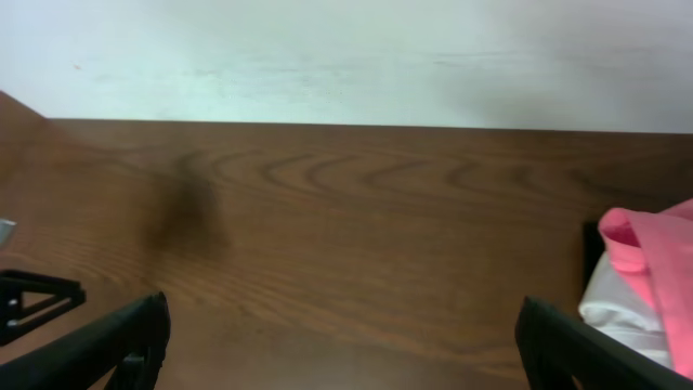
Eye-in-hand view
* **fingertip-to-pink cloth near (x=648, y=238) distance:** 13.8 in
